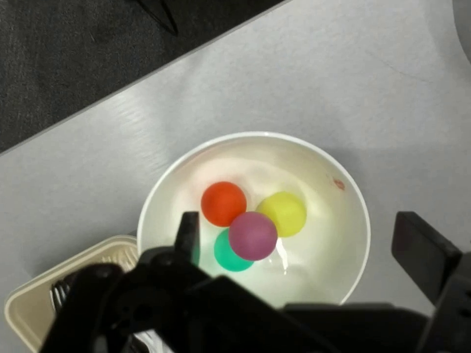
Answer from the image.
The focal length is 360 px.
lens-to-bowl @ [336, 235] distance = 31.0 cm
required jaw opening for the purple ball @ [252, 236] = 4.1 cm
3D distance between the purple ball @ [252, 236] and the table @ [400, 117] = 17.2 cm
